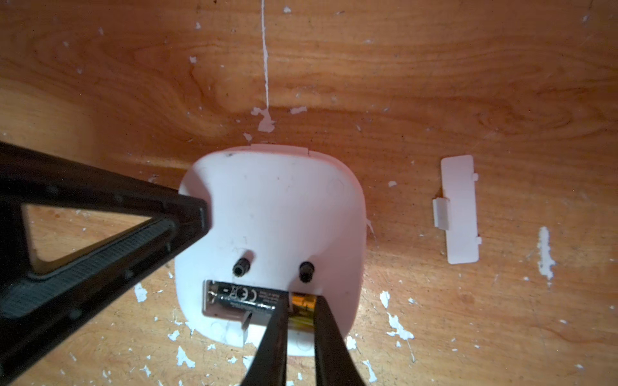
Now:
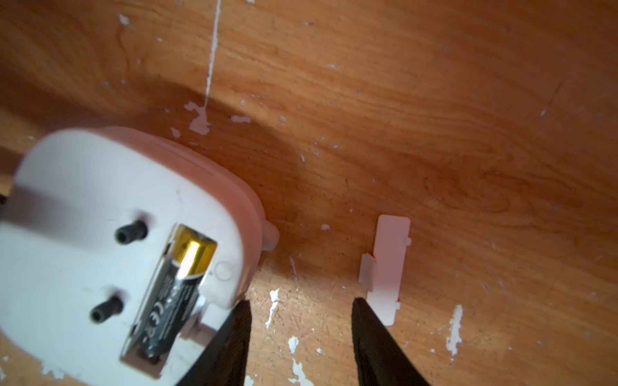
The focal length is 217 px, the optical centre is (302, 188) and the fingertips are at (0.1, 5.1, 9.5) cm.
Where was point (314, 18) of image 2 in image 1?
[344, 6]
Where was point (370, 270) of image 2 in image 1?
[444, 212]
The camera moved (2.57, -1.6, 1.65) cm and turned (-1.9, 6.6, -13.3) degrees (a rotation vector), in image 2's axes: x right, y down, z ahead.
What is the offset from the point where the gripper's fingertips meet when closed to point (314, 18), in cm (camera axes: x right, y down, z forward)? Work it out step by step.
In image 1: (344, 6)
Lens distortion: small, but non-square pixels can throw off triangulation
Depth by eye ≈ 10.7 cm
Right of the camera ≈ 0.6 cm
Down from the camera ≈ -7.8 cm
From the fingertips = (right, down, depth) - fingertips = (0.6, -7.8, 10.7) - (0.1, 5.1, 9.5) = (0.5, -12.9, 1.2) cm
Between the fingers? no
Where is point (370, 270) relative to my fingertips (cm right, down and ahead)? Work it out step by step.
In image 1: (444, 212)
Lens distortion: small, but non-square pixels can throw off triangulation
Depth by eye ≈ 11.9 cm
Right of the camera ≈ 3.7 cm
Down from the camera ≈ 4.2 cm
From the fingertips = (right, down, depth) - fingertips = (3.7, 4.2, 11.9) - (0.1, 5.1, 9.5) = (3.6, -0.9, 2.4) cm
Between the fingers? no
